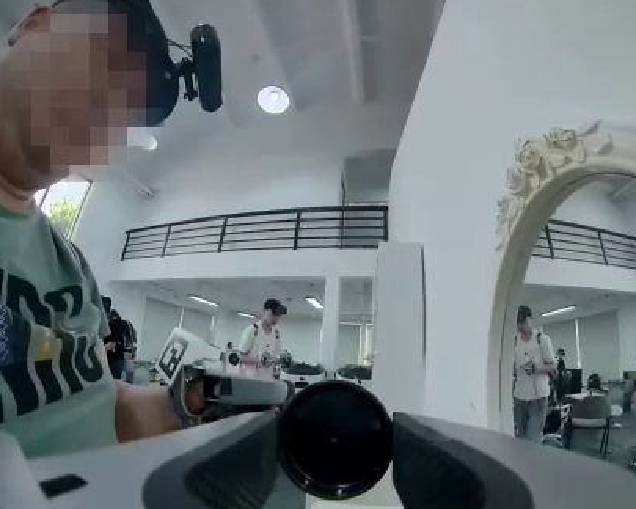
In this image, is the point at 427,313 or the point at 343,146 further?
the point at 343,146

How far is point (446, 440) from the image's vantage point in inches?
1.95

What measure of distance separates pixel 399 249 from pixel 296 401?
1332 mm

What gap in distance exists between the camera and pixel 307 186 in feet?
14.112

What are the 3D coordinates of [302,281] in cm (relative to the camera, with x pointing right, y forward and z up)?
(-25.4, 377.8, -43.4)

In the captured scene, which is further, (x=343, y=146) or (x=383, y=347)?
(x=343, y=146)

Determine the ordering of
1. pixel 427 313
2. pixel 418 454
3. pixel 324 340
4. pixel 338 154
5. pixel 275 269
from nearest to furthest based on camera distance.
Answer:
pixel 418 454 → pixel 427 313 → pixel 324 340 → pixel 275 269 → pixel 338 154

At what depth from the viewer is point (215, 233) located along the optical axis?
4428mm

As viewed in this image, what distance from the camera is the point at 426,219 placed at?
1.186 metres

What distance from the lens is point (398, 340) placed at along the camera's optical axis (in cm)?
113.1

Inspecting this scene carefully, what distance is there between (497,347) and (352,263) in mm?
3142

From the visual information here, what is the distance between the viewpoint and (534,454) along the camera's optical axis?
0.032 m

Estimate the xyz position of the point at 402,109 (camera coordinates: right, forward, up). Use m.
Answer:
(1.412, 3.828, 2.589)

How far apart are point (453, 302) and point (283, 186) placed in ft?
13.528

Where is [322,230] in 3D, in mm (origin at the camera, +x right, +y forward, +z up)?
(74, 3897, 397)

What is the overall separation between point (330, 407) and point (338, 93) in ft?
15.619

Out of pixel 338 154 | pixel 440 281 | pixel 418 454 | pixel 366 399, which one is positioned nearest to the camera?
pixel 418 454

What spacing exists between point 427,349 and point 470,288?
0.627m

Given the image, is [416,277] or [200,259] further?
[200,259]

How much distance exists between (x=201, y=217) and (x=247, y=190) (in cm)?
107.6

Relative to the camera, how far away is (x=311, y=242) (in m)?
3.861

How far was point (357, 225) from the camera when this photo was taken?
12.416 ft

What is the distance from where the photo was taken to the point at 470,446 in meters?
0.043
